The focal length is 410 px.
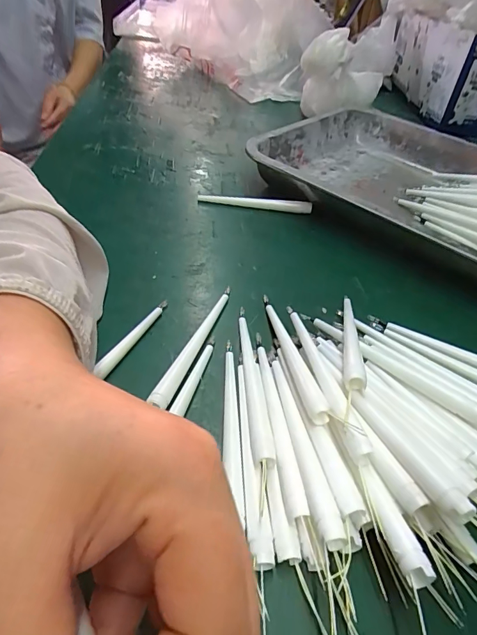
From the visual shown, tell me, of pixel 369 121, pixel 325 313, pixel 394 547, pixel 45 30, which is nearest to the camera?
pixel 394 547

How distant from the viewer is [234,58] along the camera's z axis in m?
0.644

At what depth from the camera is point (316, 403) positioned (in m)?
0.211

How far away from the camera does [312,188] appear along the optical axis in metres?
0.391

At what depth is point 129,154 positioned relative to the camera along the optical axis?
1.573ft

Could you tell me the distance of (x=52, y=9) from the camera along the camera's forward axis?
859 mm

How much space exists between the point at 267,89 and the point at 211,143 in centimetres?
23.7

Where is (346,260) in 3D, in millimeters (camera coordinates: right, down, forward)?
(94, -50, 360)

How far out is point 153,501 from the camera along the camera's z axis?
0.100 m

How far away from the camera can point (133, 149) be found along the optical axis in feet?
1.592

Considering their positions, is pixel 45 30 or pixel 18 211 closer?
pixel 18 211

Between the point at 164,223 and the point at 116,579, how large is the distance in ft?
0.994

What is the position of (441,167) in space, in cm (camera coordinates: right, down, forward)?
(25.1, -18.6, 50.7)

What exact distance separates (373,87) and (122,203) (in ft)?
1.504

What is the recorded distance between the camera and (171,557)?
0.314 ft

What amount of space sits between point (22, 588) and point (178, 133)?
1.780 ft

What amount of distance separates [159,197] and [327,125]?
0.251 metres

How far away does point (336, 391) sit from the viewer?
219 millimetres

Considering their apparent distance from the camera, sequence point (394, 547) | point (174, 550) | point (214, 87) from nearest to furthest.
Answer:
point (174, 550) → point (394, 547) → point (214, 87)

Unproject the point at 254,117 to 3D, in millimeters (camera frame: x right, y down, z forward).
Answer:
(24, -294, 606)

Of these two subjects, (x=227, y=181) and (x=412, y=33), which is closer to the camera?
(x=227, y=181)

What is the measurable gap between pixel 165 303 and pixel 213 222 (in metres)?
0.125
